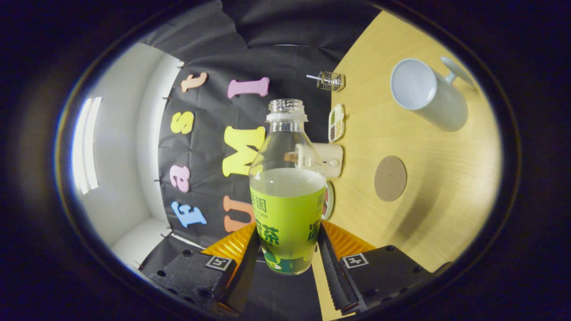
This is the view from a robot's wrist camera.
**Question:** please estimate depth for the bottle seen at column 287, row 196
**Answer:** 9.6 centimeters

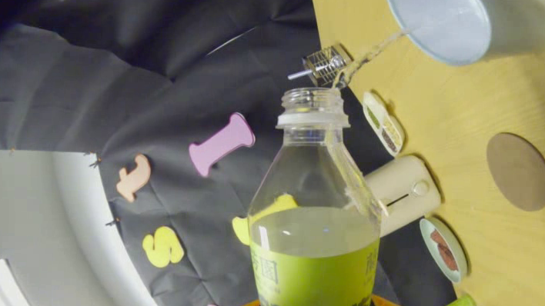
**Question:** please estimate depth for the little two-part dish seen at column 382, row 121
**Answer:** 62.5 centimeters

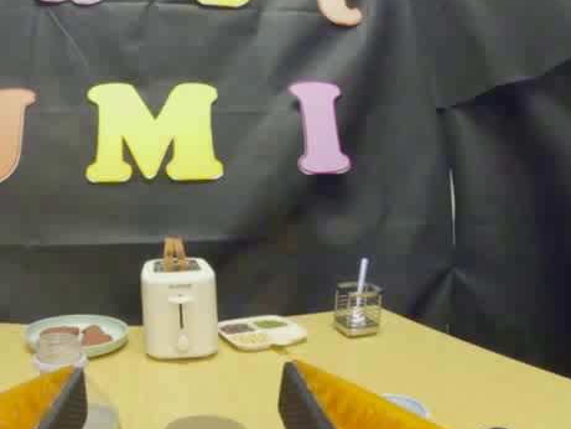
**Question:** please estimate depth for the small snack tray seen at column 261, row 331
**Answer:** 74.2 centimeters

